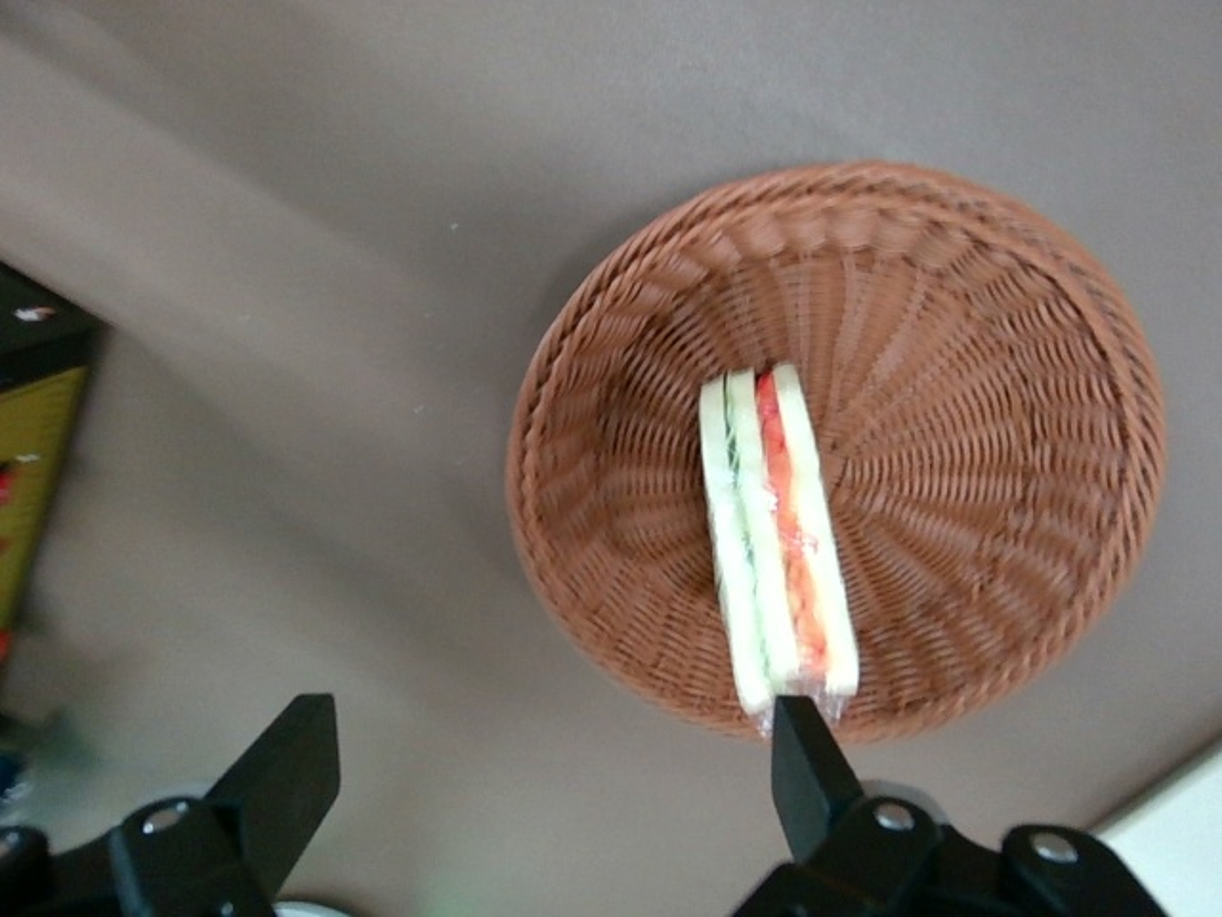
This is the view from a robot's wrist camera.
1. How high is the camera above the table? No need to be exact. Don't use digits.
fifteen inches
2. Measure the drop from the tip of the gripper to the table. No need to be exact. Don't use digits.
ten inches
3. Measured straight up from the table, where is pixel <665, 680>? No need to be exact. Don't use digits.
two inches
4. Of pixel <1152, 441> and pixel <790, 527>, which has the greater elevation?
pixel <790, 527>
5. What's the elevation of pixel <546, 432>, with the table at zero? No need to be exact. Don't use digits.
two inches
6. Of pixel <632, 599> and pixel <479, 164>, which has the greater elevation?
pixel <632, 599>
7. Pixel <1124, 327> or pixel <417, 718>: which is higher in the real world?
pixel <1124, 327>
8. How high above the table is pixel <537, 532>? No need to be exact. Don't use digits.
two inches
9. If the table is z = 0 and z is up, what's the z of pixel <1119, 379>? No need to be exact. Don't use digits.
two inches
